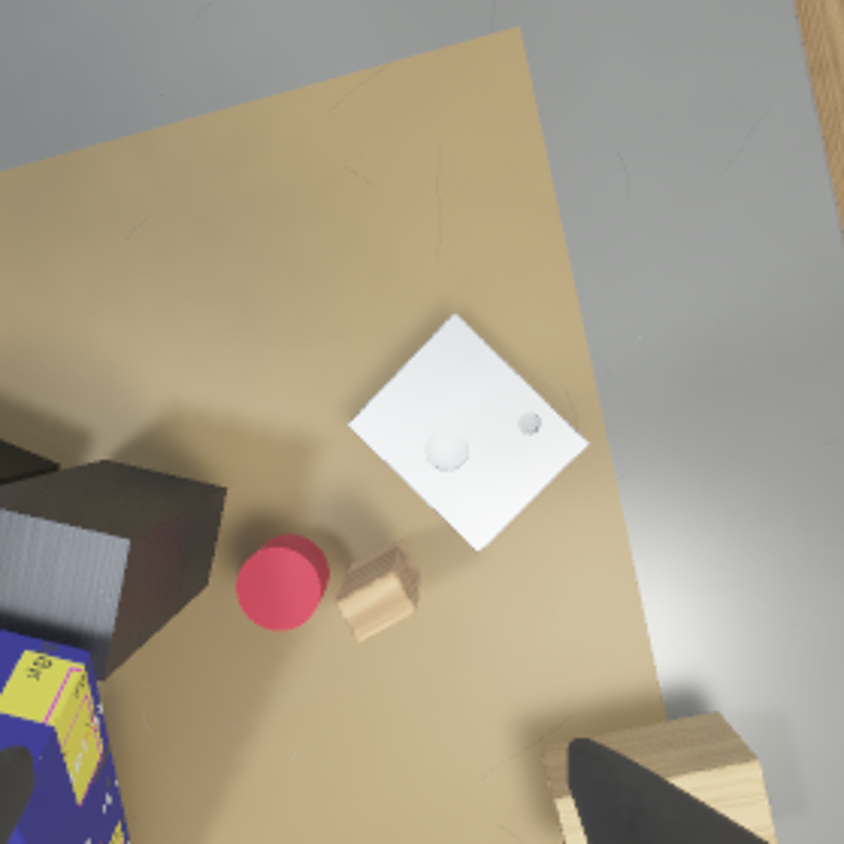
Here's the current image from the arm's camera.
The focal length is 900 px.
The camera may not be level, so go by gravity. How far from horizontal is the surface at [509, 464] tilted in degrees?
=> 0 degrees
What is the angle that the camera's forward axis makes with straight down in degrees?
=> 3 degrees
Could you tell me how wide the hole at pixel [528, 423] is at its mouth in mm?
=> 8 millimeters
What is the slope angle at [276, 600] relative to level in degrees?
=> 0 degrees
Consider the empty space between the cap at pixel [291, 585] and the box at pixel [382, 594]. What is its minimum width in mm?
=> 9 millimeters
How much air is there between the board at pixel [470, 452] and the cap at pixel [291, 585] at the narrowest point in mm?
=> 43 millimeters
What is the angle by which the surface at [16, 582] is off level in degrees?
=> 0 degrees
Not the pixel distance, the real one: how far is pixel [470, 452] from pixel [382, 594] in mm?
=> 70 millimeters
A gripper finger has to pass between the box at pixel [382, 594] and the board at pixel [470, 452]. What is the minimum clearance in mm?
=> 18 millimeters
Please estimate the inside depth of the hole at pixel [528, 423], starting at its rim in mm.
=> 6 millimeters
